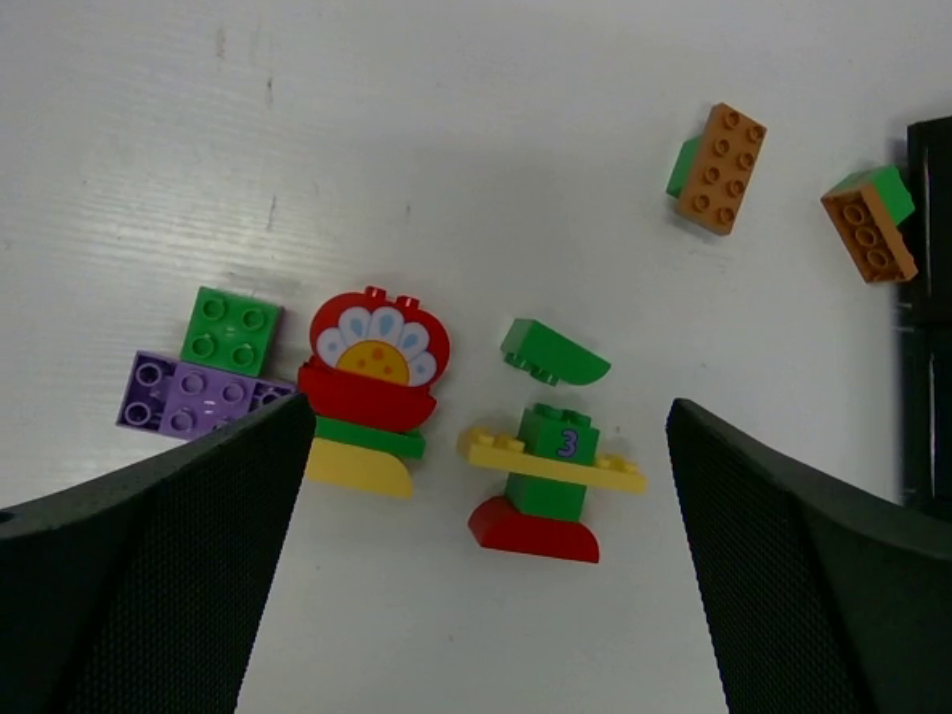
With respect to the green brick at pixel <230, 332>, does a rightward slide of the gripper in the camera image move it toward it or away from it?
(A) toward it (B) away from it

B

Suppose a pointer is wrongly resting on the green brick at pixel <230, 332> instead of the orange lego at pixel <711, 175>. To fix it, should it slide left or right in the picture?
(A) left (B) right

B

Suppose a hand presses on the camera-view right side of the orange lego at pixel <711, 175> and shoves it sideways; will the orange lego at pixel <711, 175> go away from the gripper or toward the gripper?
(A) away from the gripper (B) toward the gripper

B

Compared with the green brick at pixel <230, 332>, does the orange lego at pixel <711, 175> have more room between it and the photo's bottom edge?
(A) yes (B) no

A

